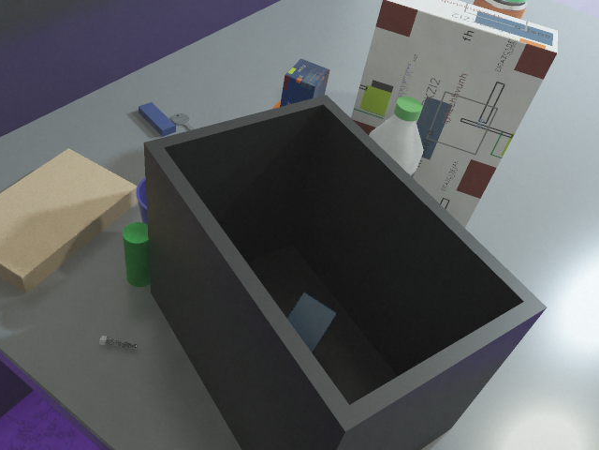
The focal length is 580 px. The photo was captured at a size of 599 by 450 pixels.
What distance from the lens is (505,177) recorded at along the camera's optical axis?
0.921 meters

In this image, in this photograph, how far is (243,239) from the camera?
0.679 metres

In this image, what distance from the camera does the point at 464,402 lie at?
0.544 m

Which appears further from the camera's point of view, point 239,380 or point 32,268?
point 32,268

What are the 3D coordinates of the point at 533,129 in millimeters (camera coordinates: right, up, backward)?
(412, 167, -1027)

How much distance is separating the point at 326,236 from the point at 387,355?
149 millimetres

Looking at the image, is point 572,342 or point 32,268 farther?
point 572,342

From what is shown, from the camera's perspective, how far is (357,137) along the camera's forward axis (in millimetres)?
566

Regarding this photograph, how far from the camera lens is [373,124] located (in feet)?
2.490

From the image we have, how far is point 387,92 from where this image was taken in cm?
72.2

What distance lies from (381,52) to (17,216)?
0.466 m

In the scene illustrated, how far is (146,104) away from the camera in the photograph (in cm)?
88.6

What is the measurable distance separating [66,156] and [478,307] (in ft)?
1.795

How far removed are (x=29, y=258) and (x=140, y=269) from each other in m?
0.120

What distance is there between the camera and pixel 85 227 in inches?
26.92

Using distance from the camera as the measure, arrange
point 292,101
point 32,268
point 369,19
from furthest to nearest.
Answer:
point 369,19, point 292,101, point 32,268

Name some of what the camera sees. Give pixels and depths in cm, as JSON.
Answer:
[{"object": "block", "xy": [156, 119], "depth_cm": 86.5}, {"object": "bolt", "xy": [110, 341], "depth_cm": 61.2}, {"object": "box", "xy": [43, 218], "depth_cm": 68.2}]

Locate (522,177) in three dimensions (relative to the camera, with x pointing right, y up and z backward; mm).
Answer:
(355, 75, -928)
